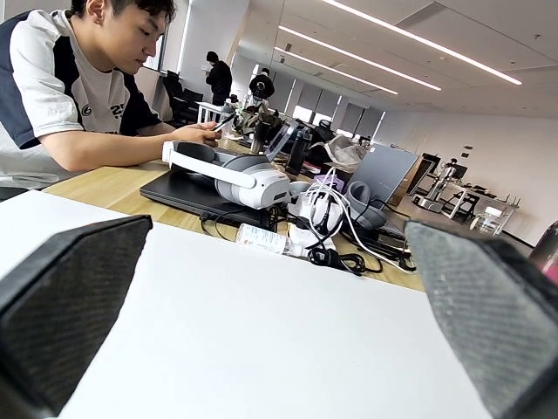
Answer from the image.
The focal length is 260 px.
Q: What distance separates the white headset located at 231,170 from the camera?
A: The white headset located at 231,170 sits about 523 millimeters away.
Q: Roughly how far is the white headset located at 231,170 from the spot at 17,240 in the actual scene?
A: roughly 326 millimeters
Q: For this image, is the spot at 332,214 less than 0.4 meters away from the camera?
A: No
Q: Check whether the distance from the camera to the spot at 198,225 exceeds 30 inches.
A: No
